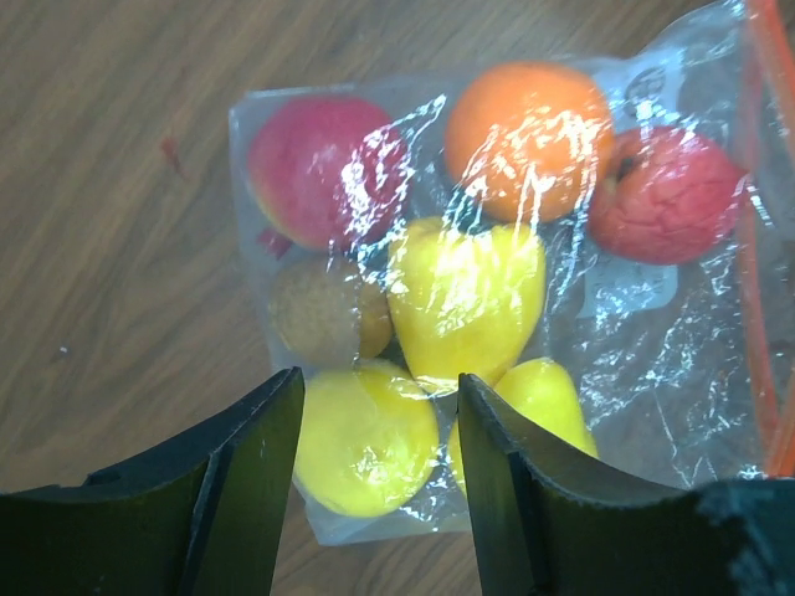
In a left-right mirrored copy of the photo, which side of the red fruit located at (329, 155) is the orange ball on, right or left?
Left.
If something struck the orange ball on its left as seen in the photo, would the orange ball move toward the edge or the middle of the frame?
The edge.
